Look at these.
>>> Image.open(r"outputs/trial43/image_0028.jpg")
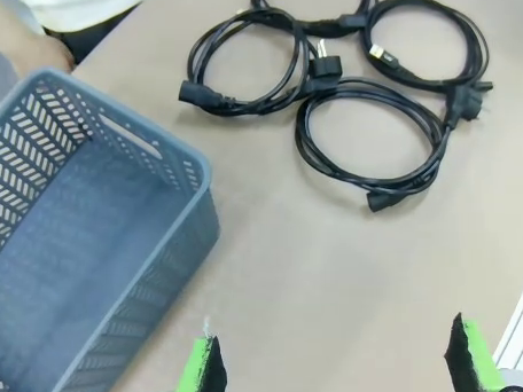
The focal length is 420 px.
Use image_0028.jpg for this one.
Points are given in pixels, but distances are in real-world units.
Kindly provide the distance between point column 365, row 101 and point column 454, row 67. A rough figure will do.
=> 14 cm
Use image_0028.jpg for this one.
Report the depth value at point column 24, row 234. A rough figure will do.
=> 41 cm
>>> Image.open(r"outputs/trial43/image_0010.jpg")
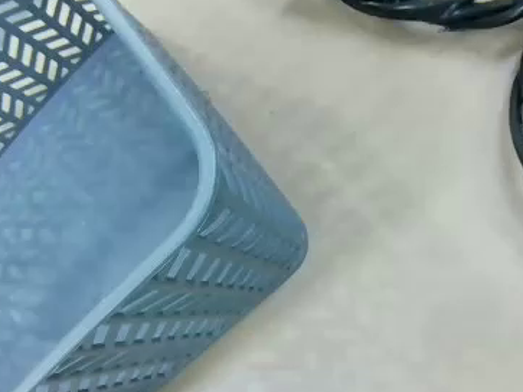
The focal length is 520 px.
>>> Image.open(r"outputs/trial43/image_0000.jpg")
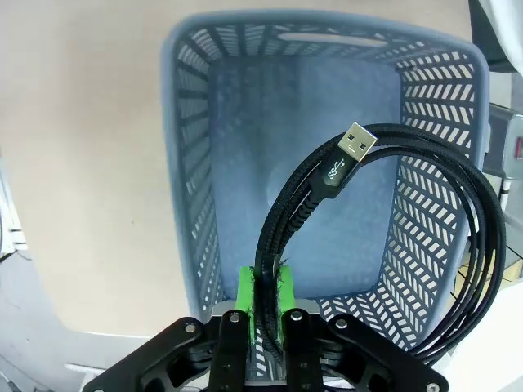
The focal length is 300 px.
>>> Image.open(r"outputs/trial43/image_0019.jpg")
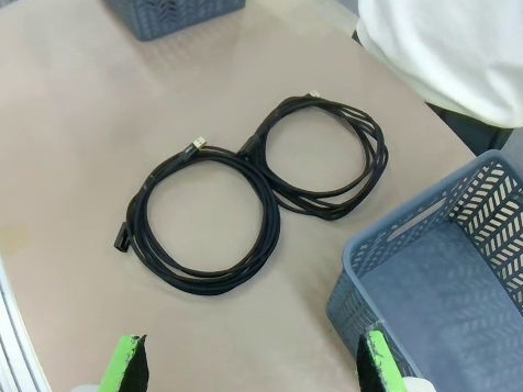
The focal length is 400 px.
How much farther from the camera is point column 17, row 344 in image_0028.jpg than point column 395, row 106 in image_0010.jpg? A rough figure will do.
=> 11 cm
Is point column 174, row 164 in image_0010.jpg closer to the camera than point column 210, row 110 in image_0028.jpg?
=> yes
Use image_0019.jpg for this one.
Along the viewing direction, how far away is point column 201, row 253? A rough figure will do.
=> 41 cm
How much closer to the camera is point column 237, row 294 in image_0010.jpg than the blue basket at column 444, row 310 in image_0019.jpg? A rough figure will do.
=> 18 cm
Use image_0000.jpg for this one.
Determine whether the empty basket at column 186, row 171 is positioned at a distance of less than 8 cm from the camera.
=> no
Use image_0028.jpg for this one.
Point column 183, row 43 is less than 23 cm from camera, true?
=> no
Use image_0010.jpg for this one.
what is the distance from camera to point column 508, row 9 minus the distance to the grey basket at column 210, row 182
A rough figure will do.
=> 9 cm
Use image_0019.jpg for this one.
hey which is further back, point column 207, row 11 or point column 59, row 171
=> point column 207, row 11
